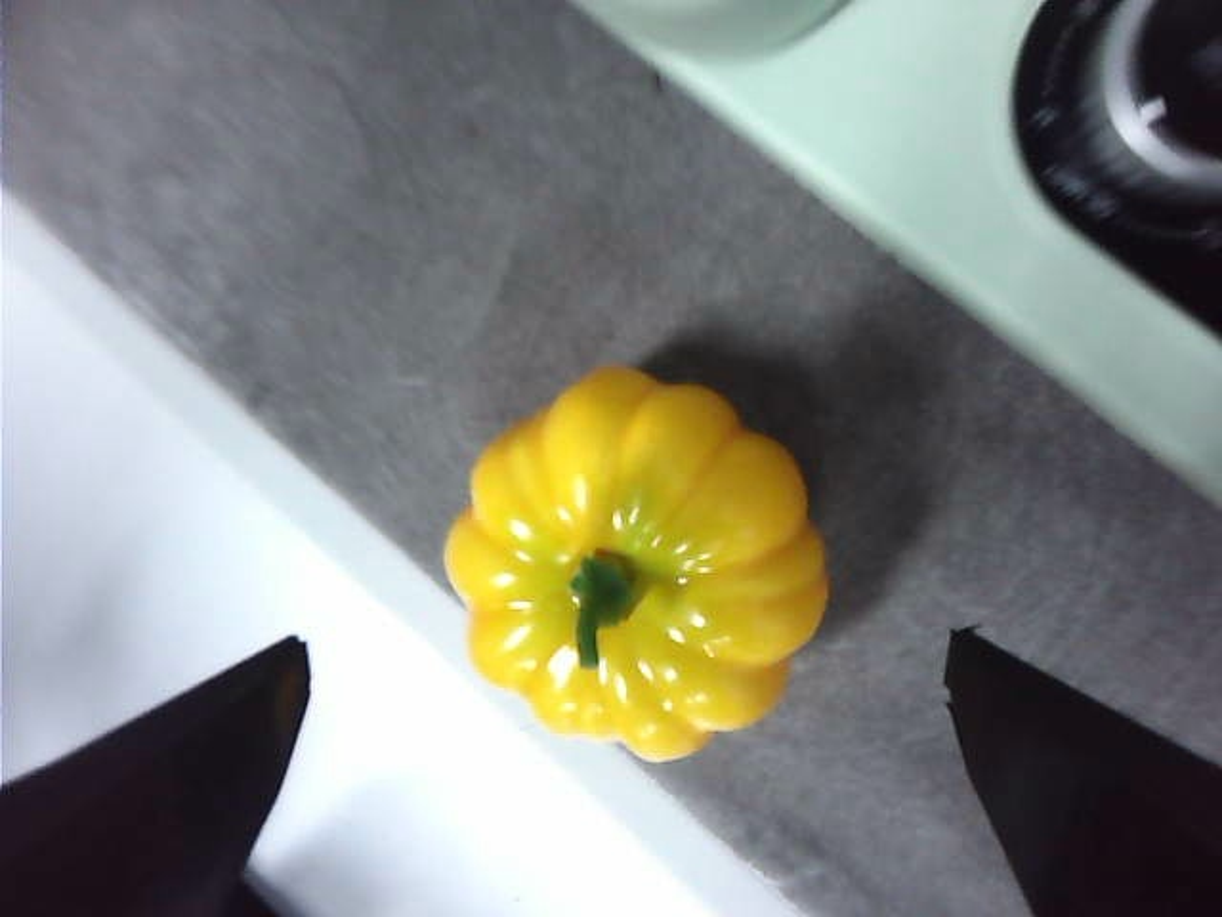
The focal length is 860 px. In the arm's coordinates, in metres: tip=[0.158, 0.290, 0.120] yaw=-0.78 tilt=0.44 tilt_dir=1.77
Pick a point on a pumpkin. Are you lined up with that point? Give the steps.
Pumpkin: pixel (634, 562)
Going straight down, the gripper lands at: (716, 581)
Offset right in the picture ≈ -0.016 m
Offset up in the picture ≈ 0.002 m
Picture right, in the arm's axes = (cos(yaw), sin(yaw)) = (cos(-0.78), sin(-0.78)) = (0.711, -0.703)
Picture up, in the arm's axes = (-sin(yaw), cos(yaw)) = (0.703, 0.711)
Move = offset right × picture right + offset up × picture up = -0.016 × (0.711, -0.703) + 0.002 × (0.703, 0.711) = (-0.010, 0.013) m
Target = tip + move = (0.158, 0.290) + (-0.010, 0.013) = (0.148, 0.303) m
Length of the move = √((-0.010)² + 0.013²) = 0.016 m
Lined up (within 0.02 m)? 0.016 < 0.02, so yes
